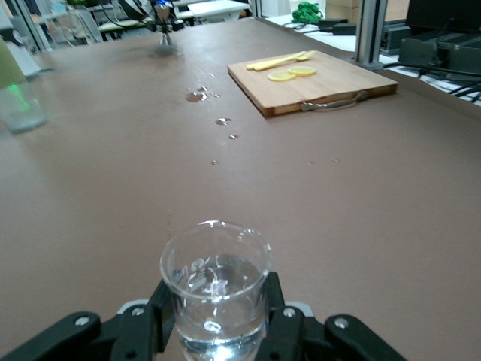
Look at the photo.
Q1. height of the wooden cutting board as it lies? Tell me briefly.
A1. The wooden cutting board stands 1.8 cm high.

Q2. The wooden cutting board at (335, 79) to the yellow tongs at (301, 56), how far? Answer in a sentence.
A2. As the crow flies, the wooden cutting board at (335, 79) to the yellow tongs at (301, 56) is 19.8 cm.

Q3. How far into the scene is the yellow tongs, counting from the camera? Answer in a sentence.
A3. Relative to the camera, the yellow tongs sit at a depth of 69.9 cm.

